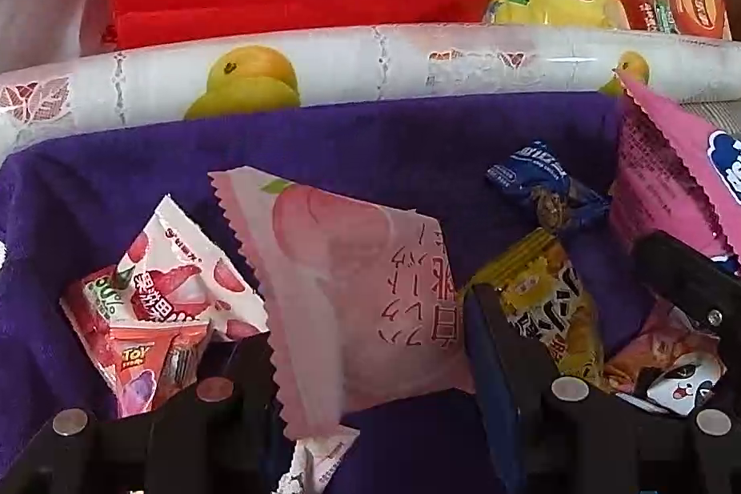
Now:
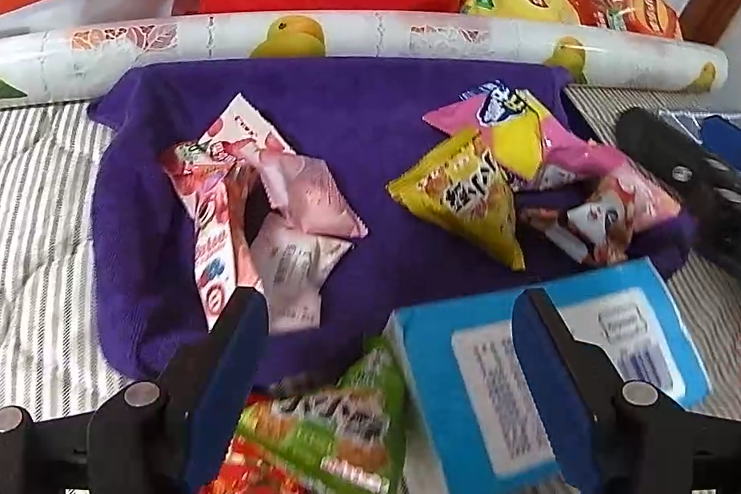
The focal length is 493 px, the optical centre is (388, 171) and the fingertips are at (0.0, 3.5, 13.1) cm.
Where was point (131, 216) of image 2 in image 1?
[24, 416]
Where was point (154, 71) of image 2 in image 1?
[44, 154]
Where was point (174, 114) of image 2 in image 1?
[83, 214]
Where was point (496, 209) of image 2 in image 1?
[580, 349]
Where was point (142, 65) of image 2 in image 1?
[26, 146]
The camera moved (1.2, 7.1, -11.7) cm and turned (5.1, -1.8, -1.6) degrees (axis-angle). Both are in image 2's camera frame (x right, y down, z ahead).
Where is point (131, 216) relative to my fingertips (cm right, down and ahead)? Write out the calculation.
Match in image 1: (24, 416)
Lens distortion: too large to triangulate
Estimated depth ≈ 22.1 cm
Right of the camera ≈ -12.8 cm
Down from the camera ≈ 2.3 cm
From the fingertips = (right, down, depth) − fingertips = (-12.8, 2.3, 22.1) − (0.0, 3.5, 13.1) = (-12.8, -1.2, 9.0) cm
Is that point where the fingertips would close? no
